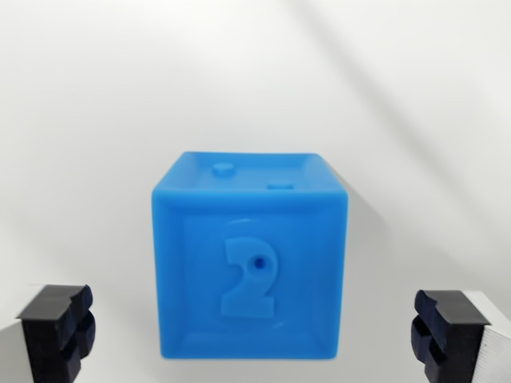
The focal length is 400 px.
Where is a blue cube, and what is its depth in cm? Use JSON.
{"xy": [249, 227], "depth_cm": 11.1}
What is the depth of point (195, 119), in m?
0.15
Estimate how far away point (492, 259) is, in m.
0.17
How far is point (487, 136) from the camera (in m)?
0.15
